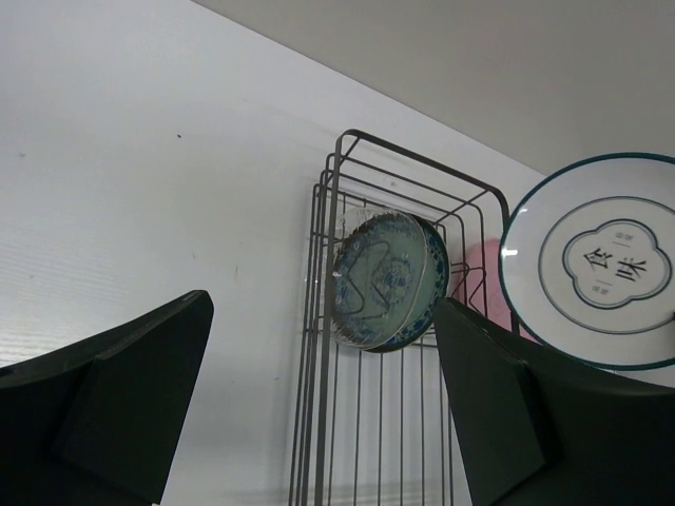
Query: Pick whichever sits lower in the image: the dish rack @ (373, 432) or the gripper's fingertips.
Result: the dish rack @ (373, 432)
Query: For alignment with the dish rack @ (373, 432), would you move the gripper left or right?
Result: right
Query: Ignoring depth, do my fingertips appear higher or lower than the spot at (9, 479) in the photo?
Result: higher
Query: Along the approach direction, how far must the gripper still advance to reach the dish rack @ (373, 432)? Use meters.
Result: ~0.061 m
